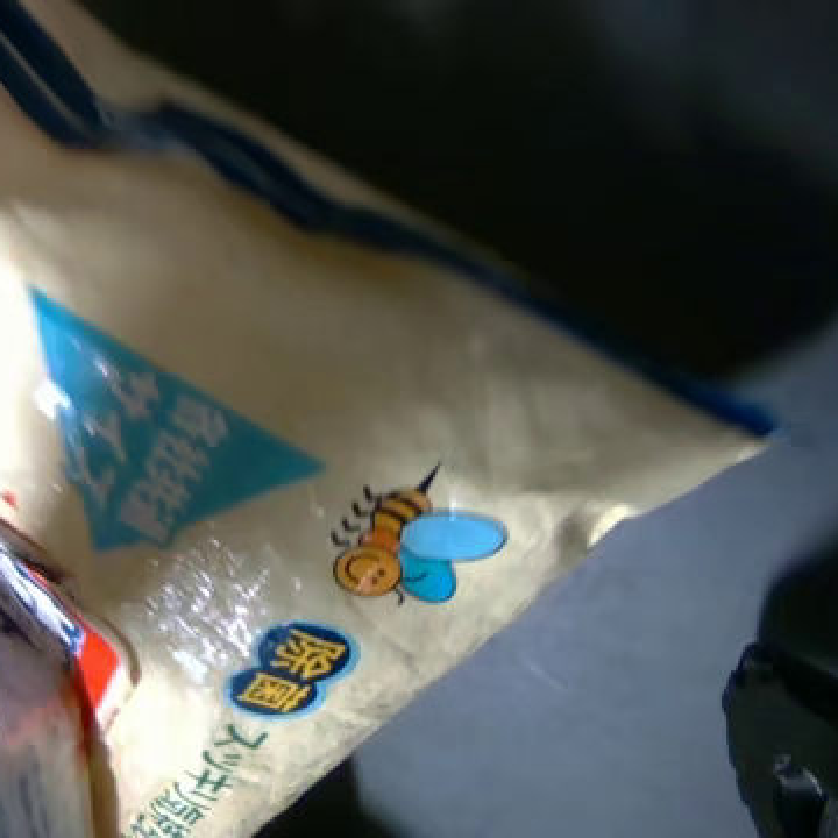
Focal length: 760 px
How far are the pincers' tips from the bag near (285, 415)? 3.9 centimeters.
